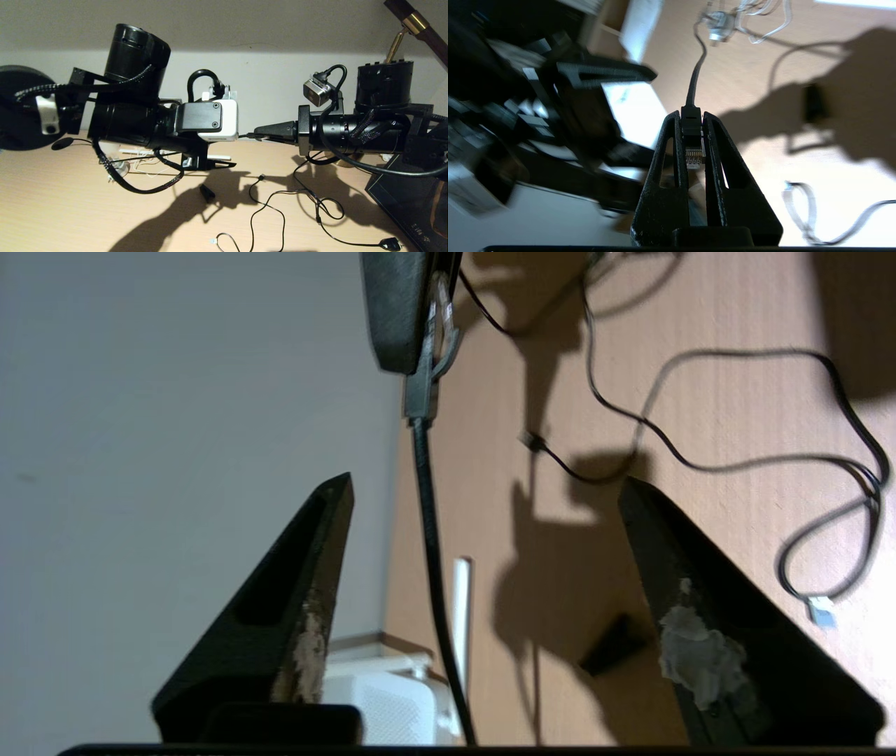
Query: What is the direct line distance between the router at (380, 699) and the surface at (404, 472)?
Result: 10.9 inches.
Query: What is the direct line distance between the surface at (198, 489) and the surface at (486, 588)?
Result: 11.8 inches.
Query: What is the direct line distance between the surface at (598, 447) and the surface at (287, 348)?
Result: 13.4 inches.
Query: What is the direct line distance between the surface at (746, 496) and the surface at (135, 439)?
Result: 19.4 inches.
Query: How far from the camera would you say the surface at (135, 439) is?
Result: 14.9 inches.
Query: The surface at (746, 496) or the surface at (287, 348), which one's closer?
Result: The surface at (746, 496).
Query: Tell me the distance from the viewpoint to the router at (380, 699).
Result: 20.1 inches.
